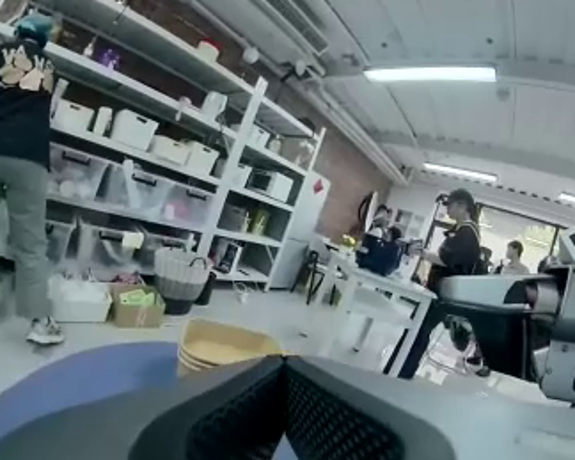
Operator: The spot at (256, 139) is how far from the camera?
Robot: Roughly 230.8 cm from the viewpoint.
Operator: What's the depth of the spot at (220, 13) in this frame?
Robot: It's 209.9 cm away.
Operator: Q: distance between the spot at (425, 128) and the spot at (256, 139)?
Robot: Roughly 281.1 cm in a straight line.
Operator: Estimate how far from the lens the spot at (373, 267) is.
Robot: I'd say 154.5 cm.
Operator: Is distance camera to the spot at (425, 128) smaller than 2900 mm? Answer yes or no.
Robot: No
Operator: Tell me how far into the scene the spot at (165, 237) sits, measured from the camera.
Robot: Its depth is about 192.4 cm.
